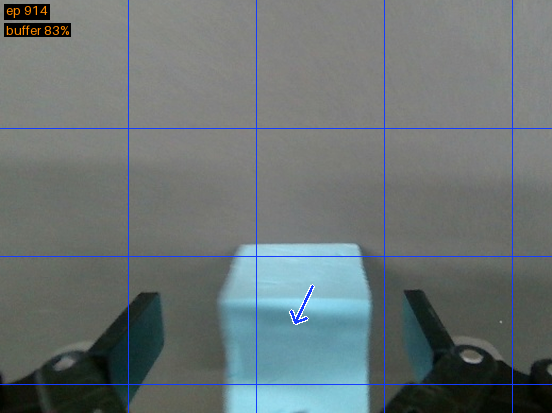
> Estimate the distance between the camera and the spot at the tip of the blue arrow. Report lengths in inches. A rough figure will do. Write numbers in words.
Seven inches.
